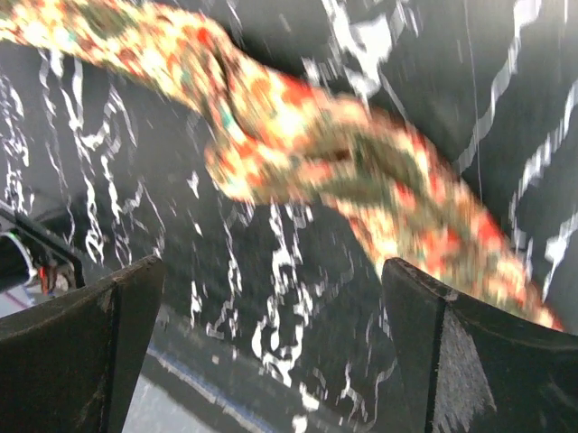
Compared to the spot at pixel 378,152, how much farther from the lens is the spot at pixel 189,163 in cm?
9.3 centimeters

Compared to the spot at pixel 320,216, how much farther from the lens is the spot at pixel 90,198 in cm?
12.6 centimeters

Compared to the spot at pixel 449,321, how much farther from the lens is the spot at pixel 18,272 in cm?
34.6 centimeters

How far off is the spot at pixel 60,230 from whoever took this picture in cm?
40.7 centimeters

I need the actual distance from the spot at pixel 449,321 to the spot at pixel 320,216, not the on-screen one. In cm, please.
14.3 centimeters

Straight-line distance, the spot at pixel 60,230 to the spot at pixel 18,272 in cm?
8.4 centimeters

Please compute the straight-line distance between the spot at pixel 90,198 and the spot at pixel 378,152. In cm, please.
28.3 centimeters

